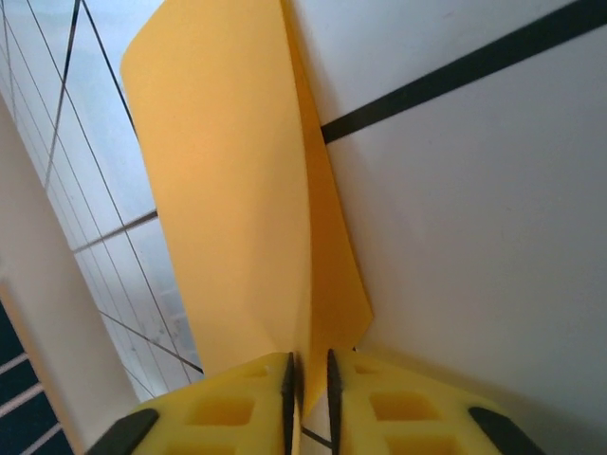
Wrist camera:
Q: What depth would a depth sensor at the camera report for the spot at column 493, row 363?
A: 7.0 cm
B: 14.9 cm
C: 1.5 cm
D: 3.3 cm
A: A: 7.0 cm
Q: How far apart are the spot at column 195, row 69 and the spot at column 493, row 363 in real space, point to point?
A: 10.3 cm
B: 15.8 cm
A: A: 10.3 cm
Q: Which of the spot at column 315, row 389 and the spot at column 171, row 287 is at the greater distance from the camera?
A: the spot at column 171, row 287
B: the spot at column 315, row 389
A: A: the spot at column 171, row 287
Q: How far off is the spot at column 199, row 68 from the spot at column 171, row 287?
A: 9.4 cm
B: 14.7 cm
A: B: 14.7 cm
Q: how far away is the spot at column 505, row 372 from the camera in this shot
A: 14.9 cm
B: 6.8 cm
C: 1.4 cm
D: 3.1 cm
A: B: 6.8 cm
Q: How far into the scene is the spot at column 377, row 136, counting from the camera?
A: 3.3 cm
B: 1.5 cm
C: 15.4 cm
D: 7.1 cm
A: D: 7.1 cm
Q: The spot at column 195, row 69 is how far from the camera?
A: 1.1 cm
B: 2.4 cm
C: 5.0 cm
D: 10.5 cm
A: D: 10.5 cm
